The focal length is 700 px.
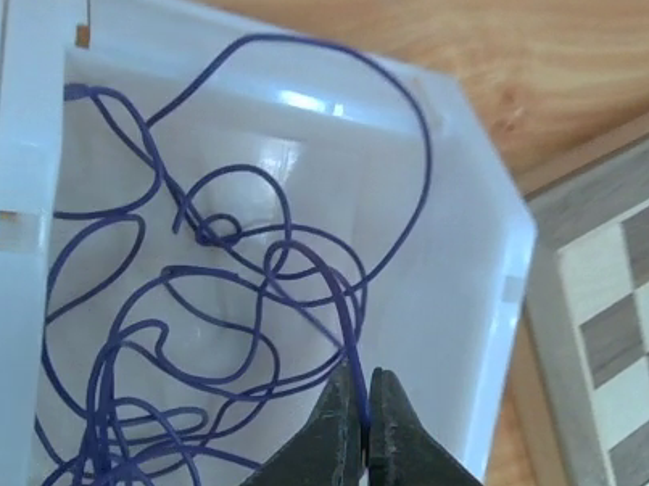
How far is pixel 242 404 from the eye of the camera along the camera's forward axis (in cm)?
22.6

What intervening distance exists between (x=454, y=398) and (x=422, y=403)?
14mm

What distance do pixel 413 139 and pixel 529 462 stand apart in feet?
0.552

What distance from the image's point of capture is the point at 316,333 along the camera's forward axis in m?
0.235

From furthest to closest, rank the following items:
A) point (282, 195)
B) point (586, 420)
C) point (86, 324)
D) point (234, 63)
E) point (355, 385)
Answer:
point (586, 420), point (282, 195), point (86, 324), point (234, 63), point (355, 385)

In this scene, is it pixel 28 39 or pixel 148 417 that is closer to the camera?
pixel 28 39

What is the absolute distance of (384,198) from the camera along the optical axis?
0.229m

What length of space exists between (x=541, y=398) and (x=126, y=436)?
15.3cm

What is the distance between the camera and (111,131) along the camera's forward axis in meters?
0.204

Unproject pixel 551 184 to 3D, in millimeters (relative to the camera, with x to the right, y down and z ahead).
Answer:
(82, -21, 248)

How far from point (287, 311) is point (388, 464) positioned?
14.2 centimetres

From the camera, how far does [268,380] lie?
0.230 m

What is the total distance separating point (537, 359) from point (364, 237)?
82 millimetres

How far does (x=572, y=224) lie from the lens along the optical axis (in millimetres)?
251

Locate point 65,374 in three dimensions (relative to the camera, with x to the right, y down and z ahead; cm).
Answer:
(-7.5, 3.8, 20.4)

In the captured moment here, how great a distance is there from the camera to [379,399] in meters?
0.119

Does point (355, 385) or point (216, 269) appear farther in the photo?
point (216, 269)

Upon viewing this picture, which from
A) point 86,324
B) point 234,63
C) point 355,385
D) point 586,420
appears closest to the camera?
point 355,385

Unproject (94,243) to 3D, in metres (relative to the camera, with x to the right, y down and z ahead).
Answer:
(-0.066, 0.001, 0.206)

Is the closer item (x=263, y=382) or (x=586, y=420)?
(x=263, y=382)

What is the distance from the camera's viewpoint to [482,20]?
0.252m

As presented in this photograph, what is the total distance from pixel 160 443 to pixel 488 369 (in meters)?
0.106

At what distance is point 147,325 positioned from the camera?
21.2 centimetres
